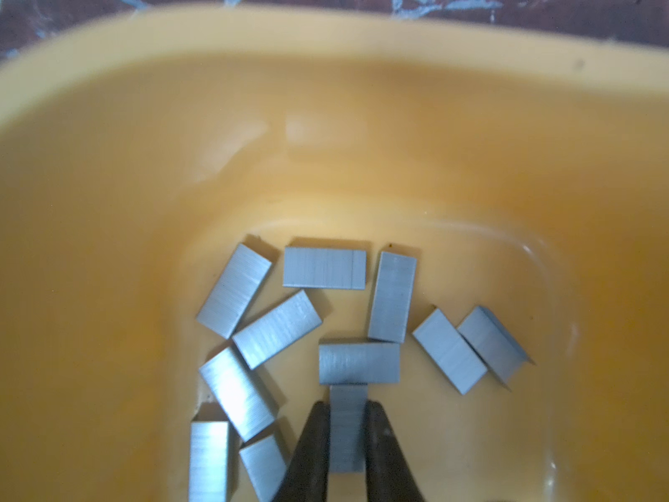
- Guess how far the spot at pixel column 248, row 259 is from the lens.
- 92 mm
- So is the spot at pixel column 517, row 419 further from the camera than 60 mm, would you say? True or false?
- true
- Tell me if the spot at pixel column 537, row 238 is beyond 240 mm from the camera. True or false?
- false
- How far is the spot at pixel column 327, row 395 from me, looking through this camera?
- 95 mm
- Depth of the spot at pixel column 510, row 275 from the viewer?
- 100 mm
